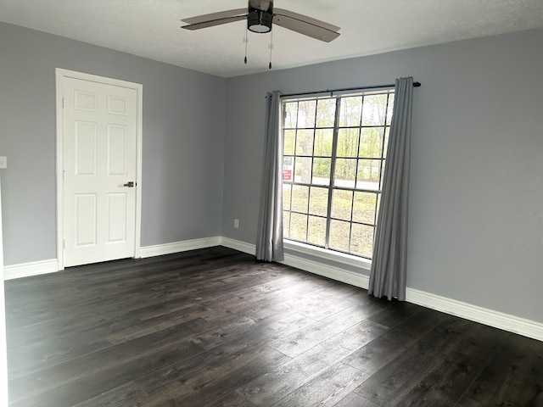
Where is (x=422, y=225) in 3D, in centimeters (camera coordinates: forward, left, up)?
(379, -151, -22)

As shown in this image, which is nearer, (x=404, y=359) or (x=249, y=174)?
(x=404, y=359)

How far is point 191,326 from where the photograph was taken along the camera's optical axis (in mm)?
3072

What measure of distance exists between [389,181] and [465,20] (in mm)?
1510

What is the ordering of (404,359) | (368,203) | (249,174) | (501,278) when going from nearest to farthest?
(404,359) < (501,278) < (368,203) < (249,174)

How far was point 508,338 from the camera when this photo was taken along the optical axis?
316cm

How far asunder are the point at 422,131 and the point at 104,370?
338cm

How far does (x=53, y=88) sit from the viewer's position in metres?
4.03

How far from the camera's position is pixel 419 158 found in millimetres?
3775

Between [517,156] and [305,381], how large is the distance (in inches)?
100

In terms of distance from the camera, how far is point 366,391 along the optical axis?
7.65 feet

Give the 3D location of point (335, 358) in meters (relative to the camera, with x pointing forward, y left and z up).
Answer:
(2.71, -0.46, -1.10)

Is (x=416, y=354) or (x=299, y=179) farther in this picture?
(x=299, y=179)

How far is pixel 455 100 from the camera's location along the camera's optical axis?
11.6 feet

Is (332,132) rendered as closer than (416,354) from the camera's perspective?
No

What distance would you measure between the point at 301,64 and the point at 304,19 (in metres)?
2.33

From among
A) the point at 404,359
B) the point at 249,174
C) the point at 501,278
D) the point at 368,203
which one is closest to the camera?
the point at 404,359

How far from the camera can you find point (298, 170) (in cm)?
495

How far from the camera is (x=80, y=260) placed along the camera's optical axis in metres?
4.46

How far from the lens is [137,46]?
13.9 ft

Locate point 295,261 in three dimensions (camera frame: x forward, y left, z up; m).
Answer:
(4.90, -0.31, -0.75)

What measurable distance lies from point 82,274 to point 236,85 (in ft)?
10.7

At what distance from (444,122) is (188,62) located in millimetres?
3130
